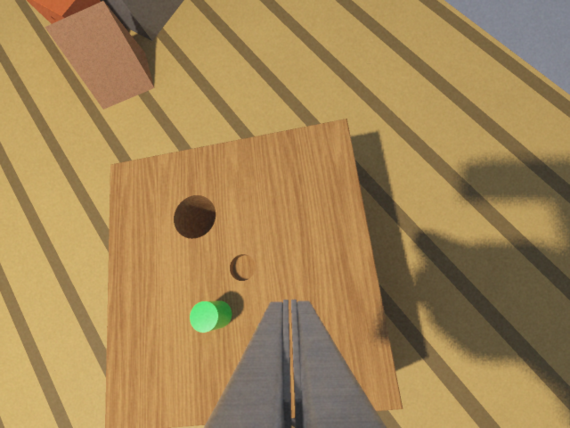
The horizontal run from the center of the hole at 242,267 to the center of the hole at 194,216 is 4.8 centimeters.
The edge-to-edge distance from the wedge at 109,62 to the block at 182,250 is 11.8 centimeters.
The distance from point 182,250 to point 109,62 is 22.9 centimeters.
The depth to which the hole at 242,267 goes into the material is 0.6 centimeters.
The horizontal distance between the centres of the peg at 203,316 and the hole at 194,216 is 6.5 centimeters.
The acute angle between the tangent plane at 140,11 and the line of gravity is 0°.
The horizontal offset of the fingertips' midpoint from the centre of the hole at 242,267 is 5.1 centimeters.
